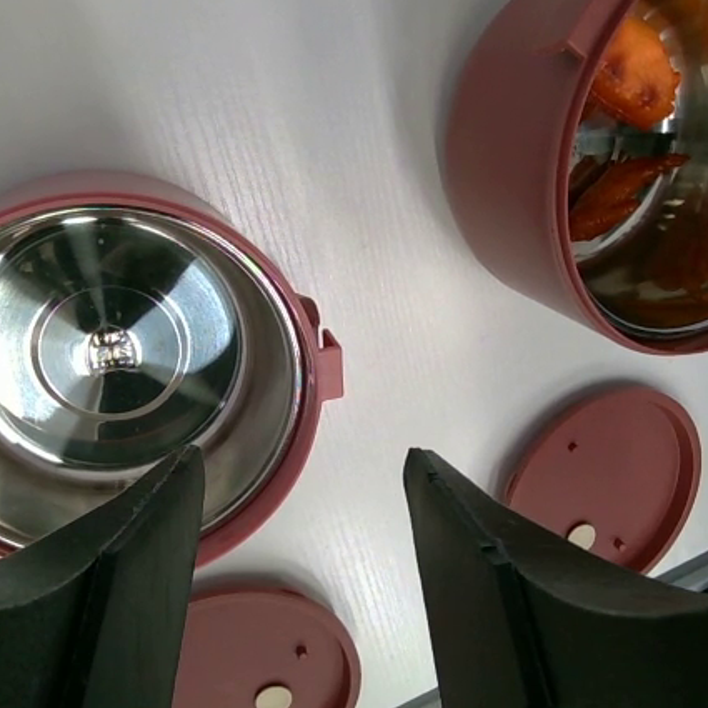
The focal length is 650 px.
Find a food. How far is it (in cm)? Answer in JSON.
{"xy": [608, 202], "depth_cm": 29.4}
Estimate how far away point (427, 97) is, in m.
0.271
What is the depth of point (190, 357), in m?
0.277
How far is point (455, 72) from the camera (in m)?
0.270
